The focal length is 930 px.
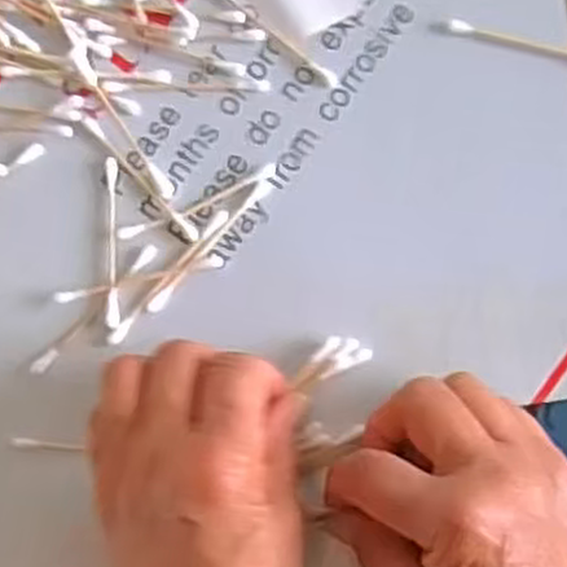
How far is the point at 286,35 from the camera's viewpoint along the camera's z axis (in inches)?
16.20

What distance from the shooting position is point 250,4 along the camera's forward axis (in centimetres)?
41.6

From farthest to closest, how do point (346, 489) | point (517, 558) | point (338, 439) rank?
point (338, 439)
point (346, 489)
point (517, 558)

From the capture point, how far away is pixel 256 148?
0.409 metres

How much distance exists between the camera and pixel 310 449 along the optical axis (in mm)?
377

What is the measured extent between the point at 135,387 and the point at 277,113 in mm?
137

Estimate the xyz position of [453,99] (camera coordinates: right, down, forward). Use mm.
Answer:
(73, -79, 398)

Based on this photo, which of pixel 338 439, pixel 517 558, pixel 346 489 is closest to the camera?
pixel 517 558

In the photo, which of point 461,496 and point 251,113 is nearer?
point 461,496

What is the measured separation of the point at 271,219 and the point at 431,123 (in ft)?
0.262

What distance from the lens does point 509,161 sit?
0.390 m

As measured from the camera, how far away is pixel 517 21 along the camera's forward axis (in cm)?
40.0

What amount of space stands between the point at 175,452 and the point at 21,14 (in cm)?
21.8

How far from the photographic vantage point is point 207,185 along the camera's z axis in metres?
0.408

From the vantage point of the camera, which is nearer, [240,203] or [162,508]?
[162,508]

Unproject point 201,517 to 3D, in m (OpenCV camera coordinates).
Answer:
(-0.028, 0.080, 0.317)

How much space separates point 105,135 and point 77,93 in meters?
0.024

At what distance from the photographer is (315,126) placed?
40.7 centimetres

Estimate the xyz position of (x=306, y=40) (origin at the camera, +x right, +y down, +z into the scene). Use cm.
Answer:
(1.0, -10.4, 41.0)

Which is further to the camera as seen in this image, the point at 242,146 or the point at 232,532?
the point at 242,146

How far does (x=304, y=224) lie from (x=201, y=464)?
0.125 m

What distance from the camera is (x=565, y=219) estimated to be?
381 millimetres

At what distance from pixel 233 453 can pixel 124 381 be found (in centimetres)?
5.6
